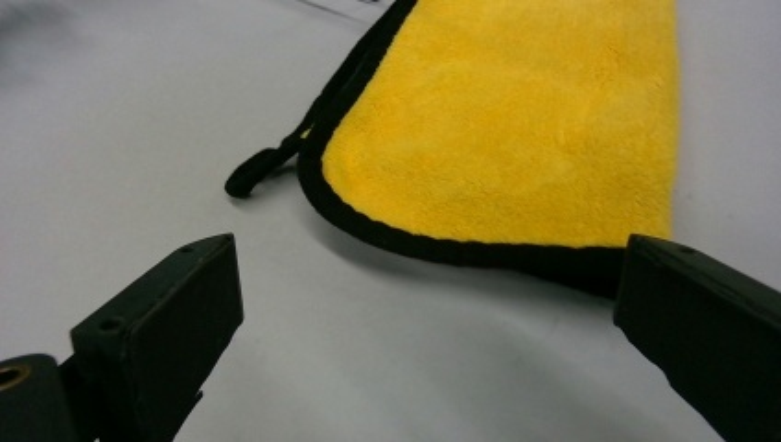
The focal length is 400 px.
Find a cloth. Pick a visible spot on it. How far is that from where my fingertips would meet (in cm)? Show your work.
Where the fingertips would meet: at (421, 244), depth: about 11.2 cm
Cloth: at (514, 129), depth: about 17.4 cm
Ahead = object depth - fingertip depth = 17.4 - 11.2 = 6.2 cm
Right of the fingertips: about 4.6 cm
Down from the fingertips: about -4.6 cm
Straight-line distance = sqrt(ahead^2 + right^2 + down^2) = sqrt(6.2^2 + 4.6^2 + (-4.6)^2) = 9.0 cm
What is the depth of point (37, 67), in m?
0.295
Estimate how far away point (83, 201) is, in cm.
20.4
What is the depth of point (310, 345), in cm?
14.5
